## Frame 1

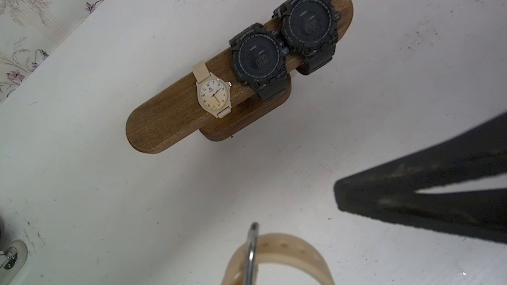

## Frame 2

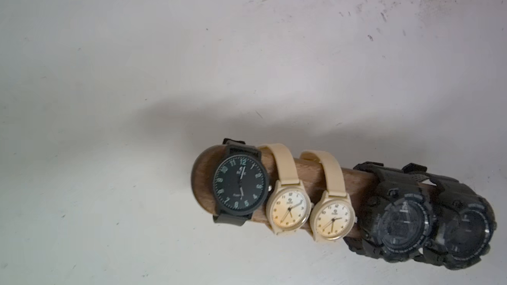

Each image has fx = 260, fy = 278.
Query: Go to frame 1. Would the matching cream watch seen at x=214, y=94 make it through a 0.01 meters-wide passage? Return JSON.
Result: {"value": false}
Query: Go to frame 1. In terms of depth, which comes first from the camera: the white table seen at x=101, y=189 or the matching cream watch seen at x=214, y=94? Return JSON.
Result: {"value": "matching cream watch"}
